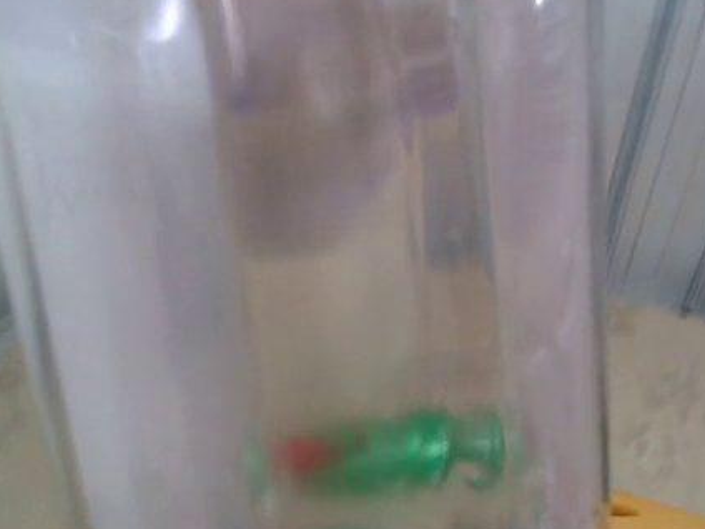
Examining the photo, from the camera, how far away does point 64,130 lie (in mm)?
57

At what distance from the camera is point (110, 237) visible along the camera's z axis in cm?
5.8

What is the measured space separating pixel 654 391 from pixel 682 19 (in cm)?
34.7

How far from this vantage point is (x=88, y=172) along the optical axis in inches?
2.24

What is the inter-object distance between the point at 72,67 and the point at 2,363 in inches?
25.55

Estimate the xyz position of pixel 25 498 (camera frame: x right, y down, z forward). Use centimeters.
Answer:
(-25.0, 17.9, 50.5)

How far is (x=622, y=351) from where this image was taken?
2.065ft

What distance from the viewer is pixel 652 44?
60.5 cm

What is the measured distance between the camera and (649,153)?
0.662m

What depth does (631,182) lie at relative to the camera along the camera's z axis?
2.253ft

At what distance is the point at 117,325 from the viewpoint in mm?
59

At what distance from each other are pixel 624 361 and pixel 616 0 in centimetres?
34.5

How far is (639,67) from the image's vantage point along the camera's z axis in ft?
2.039

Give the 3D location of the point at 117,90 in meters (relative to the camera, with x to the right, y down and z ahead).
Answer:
(-0.020, -0.015, 0.057)

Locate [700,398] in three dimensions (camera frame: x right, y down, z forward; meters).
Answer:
(0.322, 0.124, 0.578)

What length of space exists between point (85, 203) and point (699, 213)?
737 millimetres
